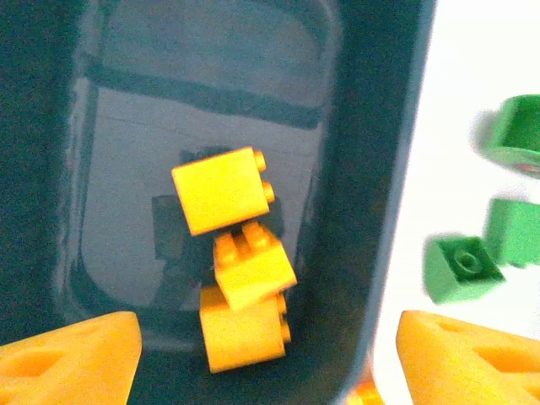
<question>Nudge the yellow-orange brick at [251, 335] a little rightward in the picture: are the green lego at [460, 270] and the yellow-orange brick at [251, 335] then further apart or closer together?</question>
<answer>closer together</answer>
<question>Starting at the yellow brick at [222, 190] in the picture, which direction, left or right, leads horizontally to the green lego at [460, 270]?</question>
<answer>right</answer>
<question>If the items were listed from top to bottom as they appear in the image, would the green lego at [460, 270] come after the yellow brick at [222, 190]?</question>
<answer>yes</answer>
